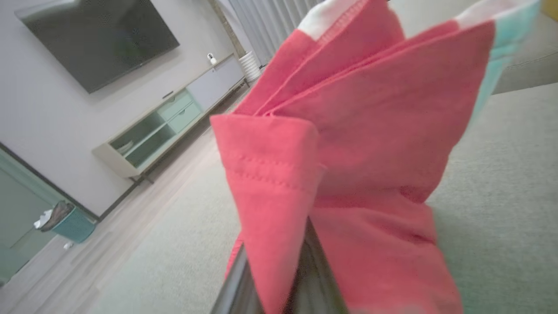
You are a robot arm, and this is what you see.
Versus the teal bin at column 72, row 222, is the low sideboard at column 170, row 126 further right or further left in the image?
Options: right | left

right

Is the 20 cm opening of the gripper too small for the teal bin at column 72, row 222?
Options: No | Yes

Yes

To bring the teal bin at column 72, row 222 over to the wall-mounted television, does the robot need to move it down or up in the image?
Options: up | down

up

